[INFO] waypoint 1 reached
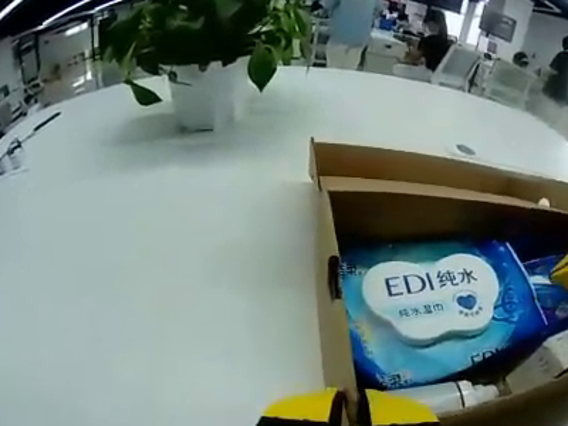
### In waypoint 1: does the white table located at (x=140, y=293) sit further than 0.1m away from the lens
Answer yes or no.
yes

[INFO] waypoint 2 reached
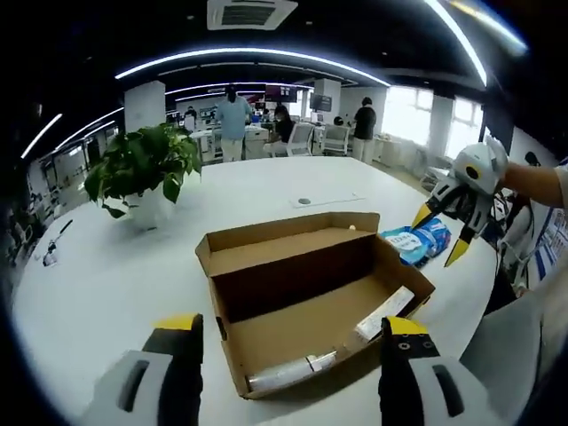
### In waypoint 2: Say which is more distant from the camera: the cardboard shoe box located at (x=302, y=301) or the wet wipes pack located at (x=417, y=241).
The wet wipes pack.

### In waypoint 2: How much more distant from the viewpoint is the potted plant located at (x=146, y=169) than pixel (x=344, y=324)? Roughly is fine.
0.05m, approximately.

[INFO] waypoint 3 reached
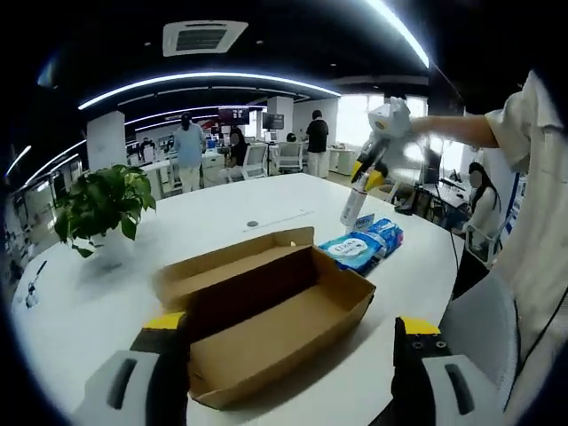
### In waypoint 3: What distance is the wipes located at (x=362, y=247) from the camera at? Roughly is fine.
I'd estimate 0.44m.

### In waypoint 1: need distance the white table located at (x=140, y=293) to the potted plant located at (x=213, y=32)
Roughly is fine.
About 0.35m, straight-line.

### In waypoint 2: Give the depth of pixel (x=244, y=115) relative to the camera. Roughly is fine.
Maybe 2.22m.

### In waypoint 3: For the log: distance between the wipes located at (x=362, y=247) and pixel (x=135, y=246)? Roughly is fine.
Roughly 0.71m in a straight line.

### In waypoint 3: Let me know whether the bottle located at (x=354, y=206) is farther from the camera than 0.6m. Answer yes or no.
no

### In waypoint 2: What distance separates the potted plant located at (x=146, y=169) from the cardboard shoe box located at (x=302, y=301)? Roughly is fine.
Around 0.44m.

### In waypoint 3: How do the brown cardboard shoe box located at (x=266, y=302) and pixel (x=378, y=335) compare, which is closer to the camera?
That would be pixel (x=378, y=335).

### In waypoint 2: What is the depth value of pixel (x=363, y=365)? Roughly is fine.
Looks like 0.21m.

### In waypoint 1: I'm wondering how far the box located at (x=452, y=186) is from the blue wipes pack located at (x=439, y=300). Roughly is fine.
roughly 0.22m

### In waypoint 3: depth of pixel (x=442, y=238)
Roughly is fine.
Close to 0.59m.

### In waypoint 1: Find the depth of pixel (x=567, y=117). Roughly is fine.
2.20m.

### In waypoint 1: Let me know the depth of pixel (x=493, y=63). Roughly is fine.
About 2.30m from the camera.

